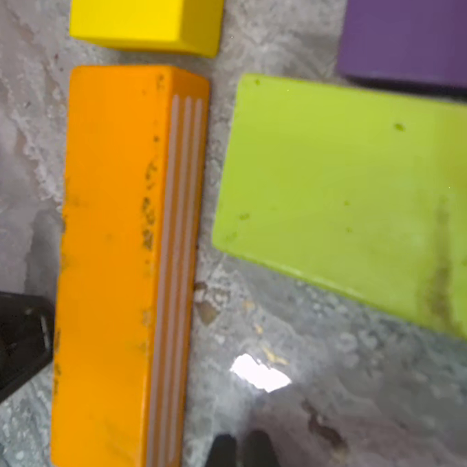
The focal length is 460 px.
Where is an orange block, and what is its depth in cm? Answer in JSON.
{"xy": [136, 140], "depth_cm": 9.2}
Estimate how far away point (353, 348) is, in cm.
8.7
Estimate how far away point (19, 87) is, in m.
0.131
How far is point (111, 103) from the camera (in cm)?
9.5
